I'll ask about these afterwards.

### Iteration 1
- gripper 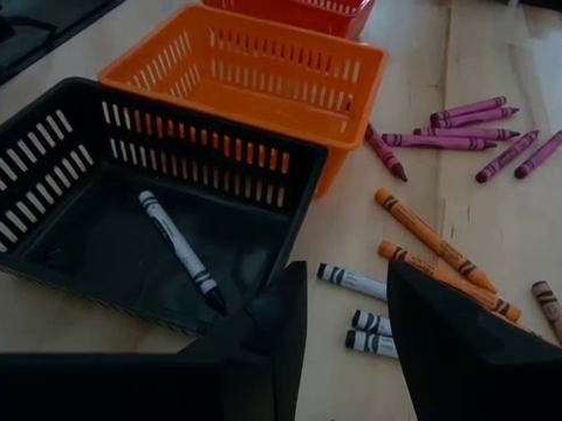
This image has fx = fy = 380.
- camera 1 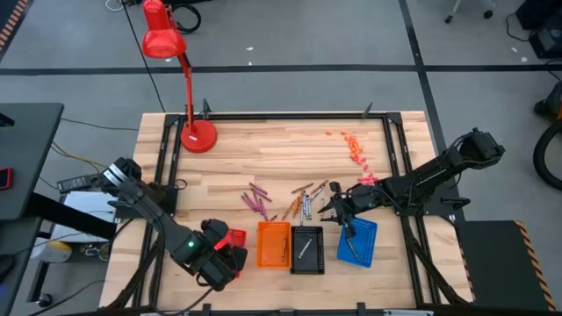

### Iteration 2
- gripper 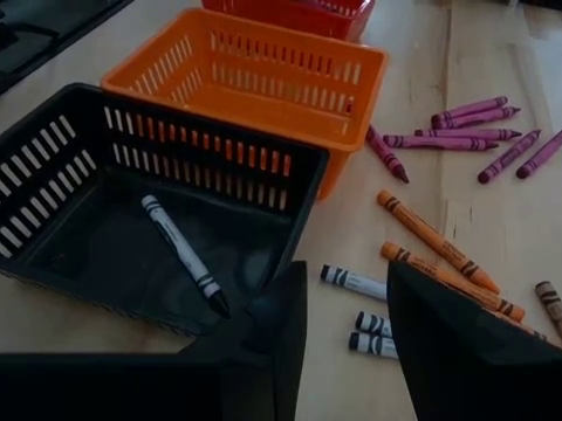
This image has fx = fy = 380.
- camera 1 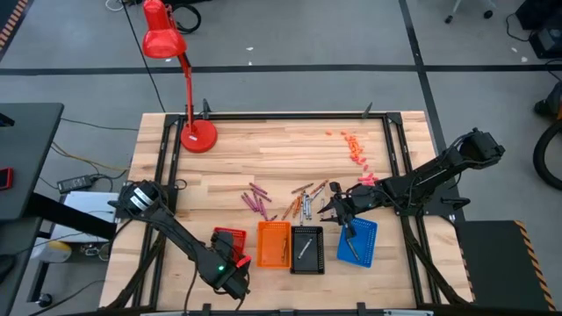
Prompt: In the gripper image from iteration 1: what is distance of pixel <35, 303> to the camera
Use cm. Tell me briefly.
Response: 19.5 centimetres, roughly.

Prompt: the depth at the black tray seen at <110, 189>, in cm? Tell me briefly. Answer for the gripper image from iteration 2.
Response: Its depth is about 24.3 centimetres.

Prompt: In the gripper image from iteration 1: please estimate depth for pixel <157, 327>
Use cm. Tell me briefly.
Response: Around 19.0 centimetres.

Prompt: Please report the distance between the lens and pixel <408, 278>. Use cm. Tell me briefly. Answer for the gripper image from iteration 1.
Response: Its depth is about 8.8 centimetres.

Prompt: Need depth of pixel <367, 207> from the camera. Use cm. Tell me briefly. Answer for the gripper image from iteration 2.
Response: Looks like 24.5 centimetres.

